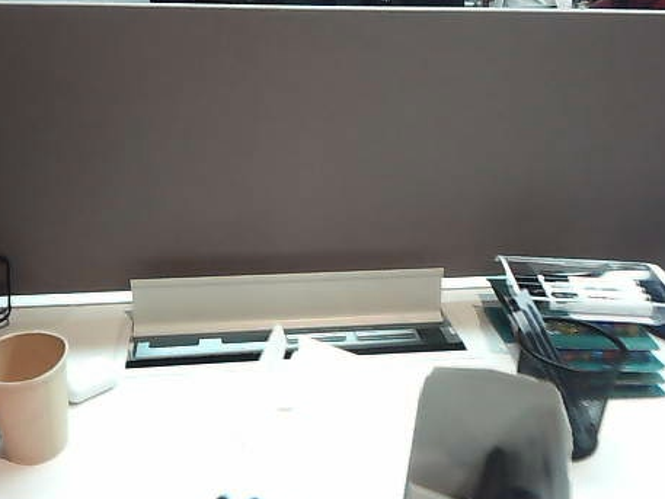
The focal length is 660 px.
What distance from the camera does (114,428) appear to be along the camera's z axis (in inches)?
23.53

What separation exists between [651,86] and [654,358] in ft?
1.015

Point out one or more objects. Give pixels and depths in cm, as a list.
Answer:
- mask (495,477): 41.6 cm

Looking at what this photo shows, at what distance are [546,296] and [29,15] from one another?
0.597 m

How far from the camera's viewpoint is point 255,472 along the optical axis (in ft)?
1.835

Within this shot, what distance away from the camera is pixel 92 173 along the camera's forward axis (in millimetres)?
712

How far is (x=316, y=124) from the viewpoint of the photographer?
729 millimetres

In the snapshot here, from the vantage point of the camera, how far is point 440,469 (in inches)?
17.40

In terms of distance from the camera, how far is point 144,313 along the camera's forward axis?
757mm

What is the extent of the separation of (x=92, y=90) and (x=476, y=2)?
3.558 m

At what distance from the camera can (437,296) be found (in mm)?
814

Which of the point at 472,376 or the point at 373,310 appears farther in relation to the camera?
the point at 373,310

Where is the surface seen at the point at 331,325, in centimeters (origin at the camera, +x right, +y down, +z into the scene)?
(-0.2, 9.0, 78.2)

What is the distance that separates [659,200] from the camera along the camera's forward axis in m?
0.849

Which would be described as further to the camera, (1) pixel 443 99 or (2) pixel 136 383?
(1) pixel 443 99

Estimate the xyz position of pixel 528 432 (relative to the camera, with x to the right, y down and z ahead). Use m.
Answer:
(0.115, 0.108, 0.394)

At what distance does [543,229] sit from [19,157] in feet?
2.026

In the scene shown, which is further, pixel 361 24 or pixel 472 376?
pixel 361 24
